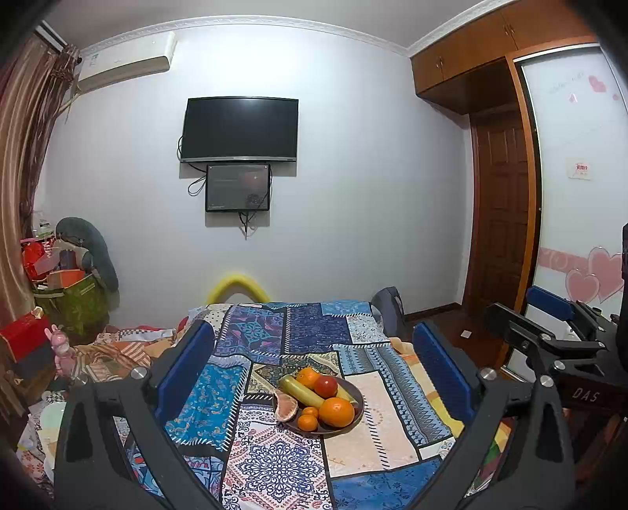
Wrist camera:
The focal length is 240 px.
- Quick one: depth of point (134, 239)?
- around 124.8 centimetres
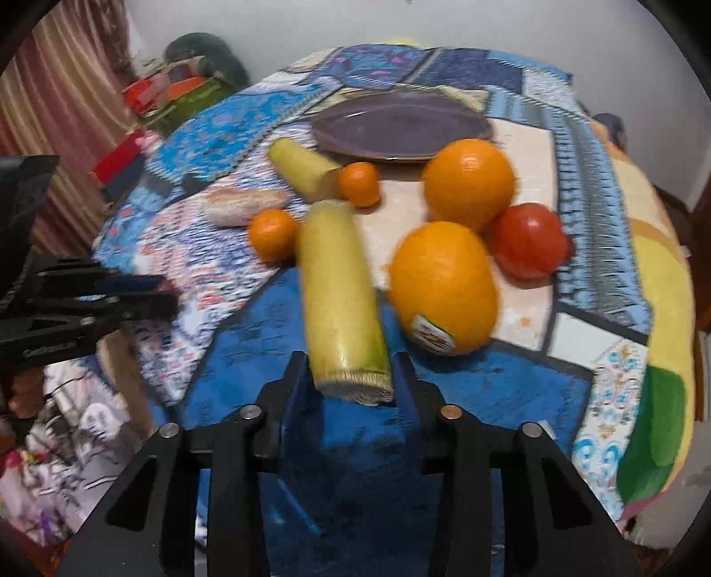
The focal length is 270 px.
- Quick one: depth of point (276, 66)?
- around 109.8 centimetres
